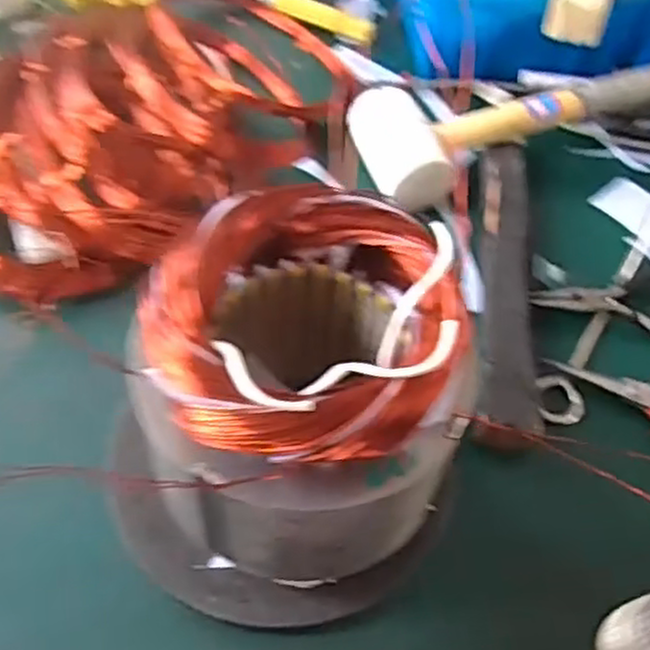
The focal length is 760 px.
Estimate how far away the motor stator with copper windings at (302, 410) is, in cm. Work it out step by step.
Endpoints: (300, 185), (300, 588)
Actual size ≈ 18.7 cm
Size in pixels = 588 - 185 = 403 px
Distance = focal length * actual size / size in pixels = 760 * 18.7 / 403 = 35.3 cm
